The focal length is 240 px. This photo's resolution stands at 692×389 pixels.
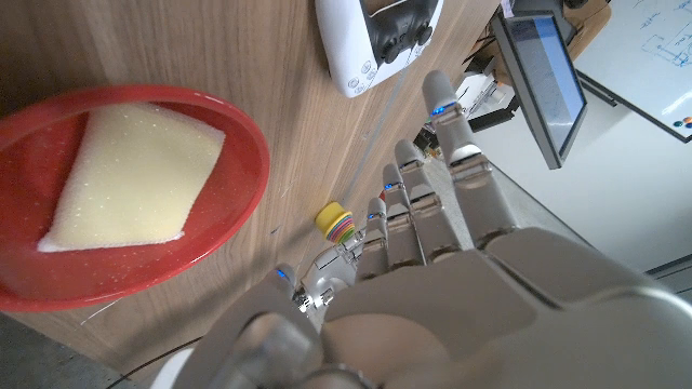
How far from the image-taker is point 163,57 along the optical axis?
14.8cm

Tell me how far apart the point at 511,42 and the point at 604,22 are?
1.331 meters

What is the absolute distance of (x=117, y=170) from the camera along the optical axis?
144 mm

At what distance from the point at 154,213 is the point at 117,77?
0.271 feet

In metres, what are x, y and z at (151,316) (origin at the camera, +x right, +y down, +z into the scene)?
(-0.267, 0.138, 0.327)

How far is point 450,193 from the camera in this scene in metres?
1.640

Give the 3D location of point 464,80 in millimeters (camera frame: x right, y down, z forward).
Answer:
(620, -612, 1268)

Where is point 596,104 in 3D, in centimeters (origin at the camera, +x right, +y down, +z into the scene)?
(164.9, -62.1, 158.6)

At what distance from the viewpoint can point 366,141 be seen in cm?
45.2

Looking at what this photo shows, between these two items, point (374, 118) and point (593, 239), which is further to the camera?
point (593, 239)

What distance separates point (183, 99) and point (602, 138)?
2405mm

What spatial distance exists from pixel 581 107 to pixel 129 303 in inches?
53.31

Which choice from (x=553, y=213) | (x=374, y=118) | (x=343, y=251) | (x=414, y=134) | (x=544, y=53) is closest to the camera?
(x=374, y=118)

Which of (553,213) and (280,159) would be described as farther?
(553,213)

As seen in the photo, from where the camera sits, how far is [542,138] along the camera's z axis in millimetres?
588

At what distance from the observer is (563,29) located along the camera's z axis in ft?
4.484

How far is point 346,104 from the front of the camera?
32.3 centimetres

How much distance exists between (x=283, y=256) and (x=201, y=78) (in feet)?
1.394

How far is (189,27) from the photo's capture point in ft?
0.483

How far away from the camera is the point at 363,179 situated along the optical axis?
0.600m

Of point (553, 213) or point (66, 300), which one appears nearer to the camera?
point (66, 300)

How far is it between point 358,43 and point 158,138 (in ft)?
0.527

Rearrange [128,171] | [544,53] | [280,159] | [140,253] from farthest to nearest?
[544,53] → [280,159] → [140,253] → [128,171]
